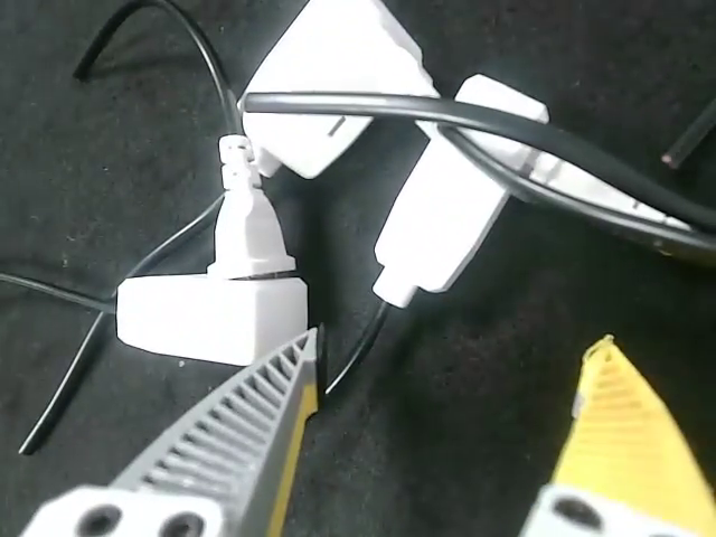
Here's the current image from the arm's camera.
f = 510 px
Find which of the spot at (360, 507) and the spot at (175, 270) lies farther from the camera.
The spot at (175, 270)
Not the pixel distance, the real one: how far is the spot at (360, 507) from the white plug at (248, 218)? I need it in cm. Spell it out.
Eight centimetres
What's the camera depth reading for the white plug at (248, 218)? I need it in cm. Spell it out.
Thirteen centimetres
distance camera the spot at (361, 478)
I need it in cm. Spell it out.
Fourteen centimetres
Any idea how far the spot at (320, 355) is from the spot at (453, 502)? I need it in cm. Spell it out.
Five centimetres
